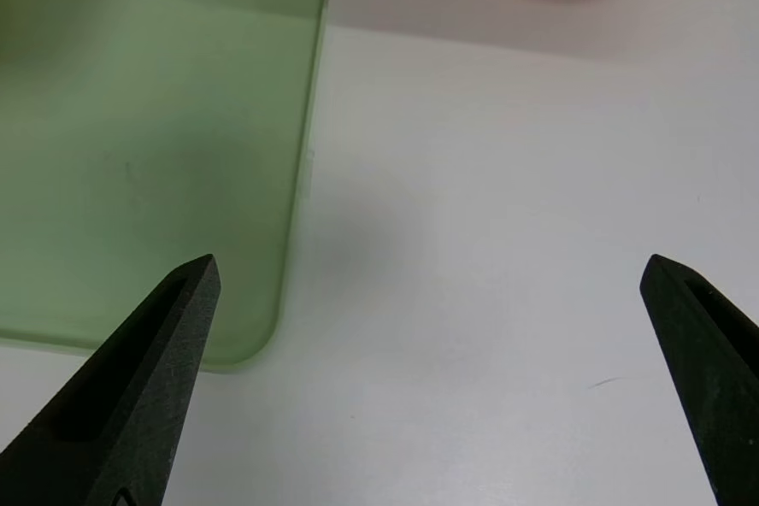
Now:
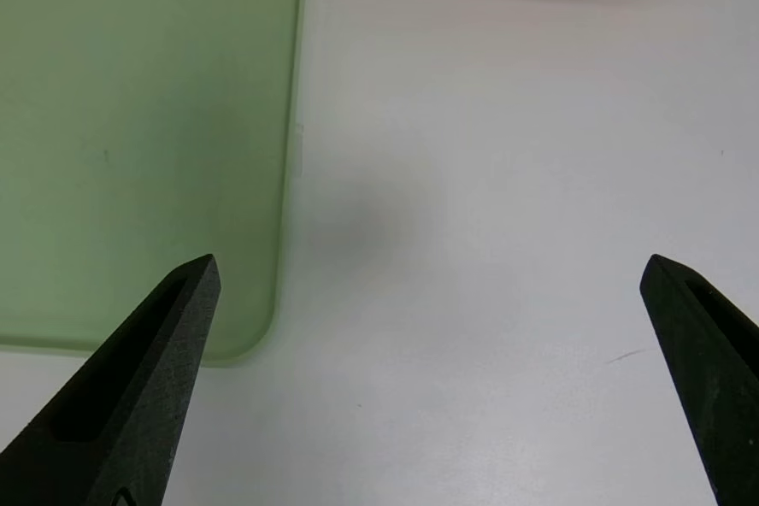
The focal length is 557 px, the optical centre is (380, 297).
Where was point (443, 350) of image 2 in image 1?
[434, 367]
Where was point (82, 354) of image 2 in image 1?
[85, 353]
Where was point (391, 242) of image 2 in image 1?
[389, 262]
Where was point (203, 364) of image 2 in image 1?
[204, 366]
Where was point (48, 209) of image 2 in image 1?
[67, 215]
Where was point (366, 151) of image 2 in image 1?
[370, 177]
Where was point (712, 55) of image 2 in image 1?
[693, 106]
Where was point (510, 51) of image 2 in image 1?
[508, 93]
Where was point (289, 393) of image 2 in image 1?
[285, 401]
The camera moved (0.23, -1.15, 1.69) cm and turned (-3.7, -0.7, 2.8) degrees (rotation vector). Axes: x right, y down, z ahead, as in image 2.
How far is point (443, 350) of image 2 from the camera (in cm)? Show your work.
Match in image 1: (434, 367)
Lens distortion: small
With the camera's turn undone = (434, 367) rotated by (3.7, 0.7, -2.8) degrees = (443, 328)
Parallax in y = 328 − 350 = -22 px
Pixels from centre = 328 − 297 = 31 px
Depth = (focal length × move down − pixels from centre × move ahead) ÷ parallax = (557 × (-1.15) − 31 × 1.69) ÷ (-22) = (-640.55 − 52.39) ÷ (-22) = -692.94 ÷ (-22) = 31.5 cm
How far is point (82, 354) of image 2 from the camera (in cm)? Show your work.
Match in image 1: (85, 353)
Lens distortion: small
With the camera's turn undone = (85, 353) rotated by (3.7, 0.7, -2.8) degrees = (97, 331)
Parallax in y = 331 − 354 = -23 px
Pixels from centre = 331 − 297 = 34 px
Depth = (focal length × move down − pixels from centre × move ahead) ÷ parallax = (557 × (-1.15) − 34 × 1.69) ÷ (-23) = (-640.55 − 57.46) ÷ (-23) = -698.01 ÷ (-23) = 30.3 cm
